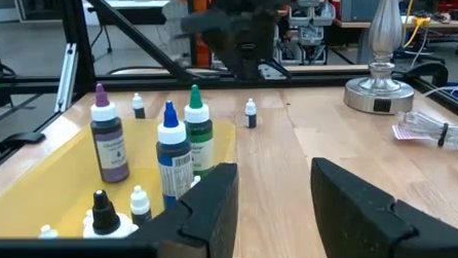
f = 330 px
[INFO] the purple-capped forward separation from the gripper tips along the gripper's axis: 9.8 in.
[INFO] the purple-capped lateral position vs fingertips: Left: 6.5 in.
